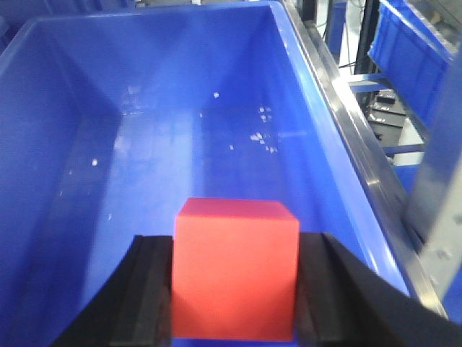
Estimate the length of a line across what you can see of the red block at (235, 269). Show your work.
Actual size ≈ 3.4 cm
Endpoints: (172, 267), (296, 272)
Apparent size = √((296 − 172)² + (272 − 267)²) = 124 px
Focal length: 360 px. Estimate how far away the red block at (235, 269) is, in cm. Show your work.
Distance = focal length × actual size / apparent size = 360 × 3.4 / 124 = 9.9 cm
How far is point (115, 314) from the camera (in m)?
0.075
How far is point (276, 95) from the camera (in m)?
0.495
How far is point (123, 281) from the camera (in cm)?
8.7
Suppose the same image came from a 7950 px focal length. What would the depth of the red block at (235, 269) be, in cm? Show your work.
Distance = focal length × actual size / apparent size = 7950 × 3.4 / 124 = 218.0 cm
